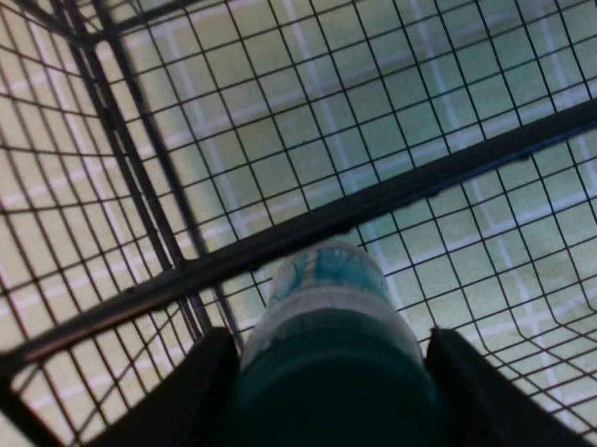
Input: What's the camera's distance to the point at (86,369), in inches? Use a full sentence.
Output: From the lens, the point at (86,369) is about 8.9 inches away.
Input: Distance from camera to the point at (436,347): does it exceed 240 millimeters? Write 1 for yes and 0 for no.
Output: 0
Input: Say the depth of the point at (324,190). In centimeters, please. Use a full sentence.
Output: Looking through the camera, the point at (324,190) is about 22.5 centimeters away.
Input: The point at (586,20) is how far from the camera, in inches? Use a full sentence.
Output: From where the picture was taken, the point at (586,20) is about 8.9 inches away.
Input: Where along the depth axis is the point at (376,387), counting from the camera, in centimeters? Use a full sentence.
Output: In this image, the depth of the point at (376,387) is roughly 7.8 centimeters.
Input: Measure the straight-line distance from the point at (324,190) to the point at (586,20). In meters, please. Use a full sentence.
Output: A string stretched from the point at (324,190) to the point at (586,20) would measure 0.127 meters.
